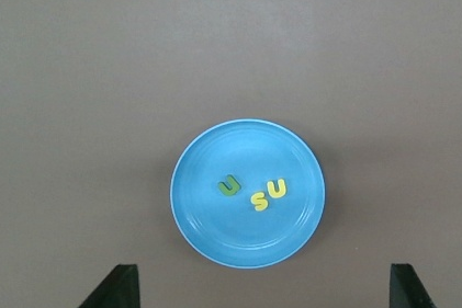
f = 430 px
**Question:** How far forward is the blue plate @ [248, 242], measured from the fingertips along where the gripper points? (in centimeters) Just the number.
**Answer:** 40

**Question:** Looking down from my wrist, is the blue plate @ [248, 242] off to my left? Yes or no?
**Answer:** yes

